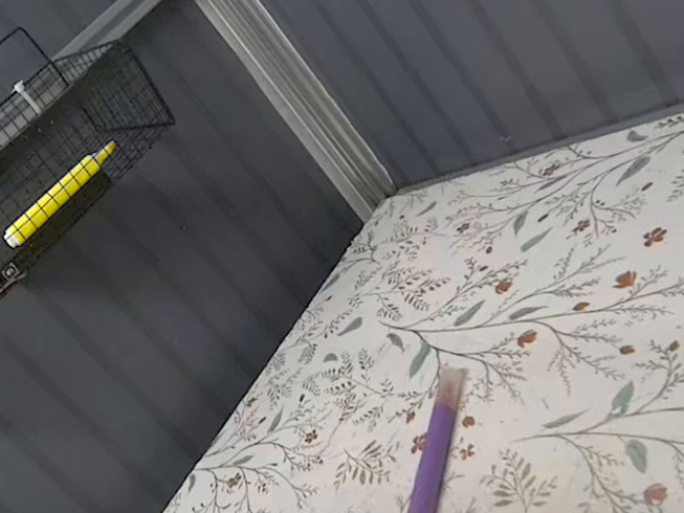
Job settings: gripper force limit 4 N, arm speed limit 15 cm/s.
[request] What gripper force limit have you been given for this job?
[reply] My gripper force limit is 4 N.
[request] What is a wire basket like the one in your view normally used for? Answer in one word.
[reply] Storage
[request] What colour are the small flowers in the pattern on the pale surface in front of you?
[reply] The small flowers are reddish-brown.
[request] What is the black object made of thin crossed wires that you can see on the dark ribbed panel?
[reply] It is a wire basket.
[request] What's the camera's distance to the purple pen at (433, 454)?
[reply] about 49.1 centimeters
